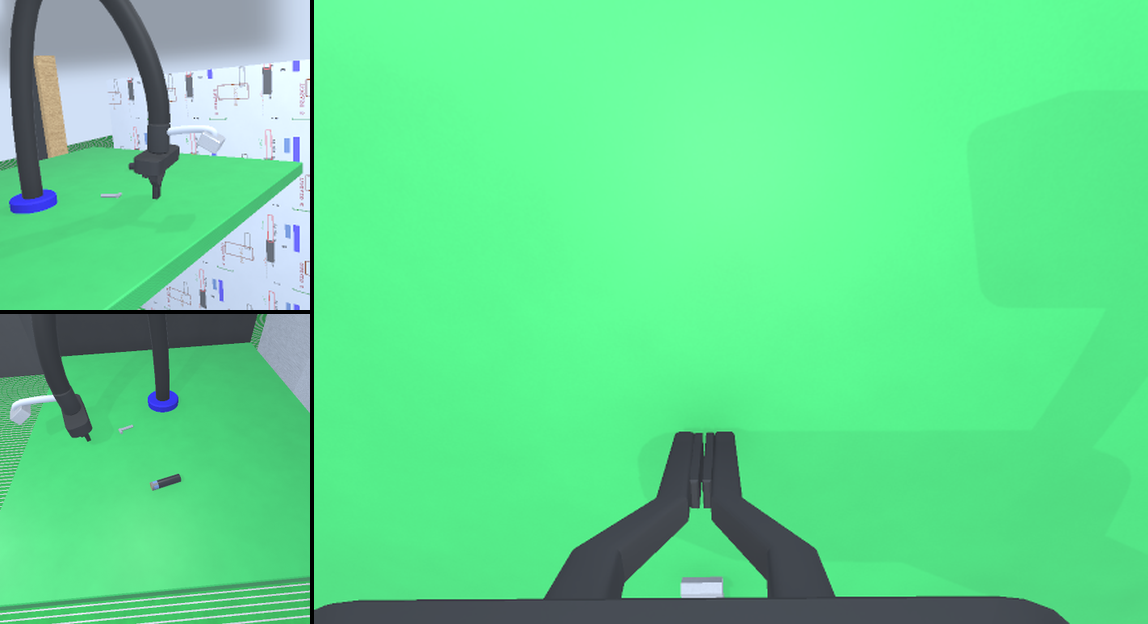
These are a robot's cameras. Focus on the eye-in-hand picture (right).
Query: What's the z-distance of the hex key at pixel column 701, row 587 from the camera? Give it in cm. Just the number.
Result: 18.2
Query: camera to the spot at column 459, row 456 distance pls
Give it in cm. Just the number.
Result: 15.1
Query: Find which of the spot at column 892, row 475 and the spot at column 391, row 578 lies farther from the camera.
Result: spot at column 391, row 578
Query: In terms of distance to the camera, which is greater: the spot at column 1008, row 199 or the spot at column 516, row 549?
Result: spot at column 516, row 549
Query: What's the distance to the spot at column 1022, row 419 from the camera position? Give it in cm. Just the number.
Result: 13.7
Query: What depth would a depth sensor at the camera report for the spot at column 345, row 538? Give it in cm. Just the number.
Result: 17.8
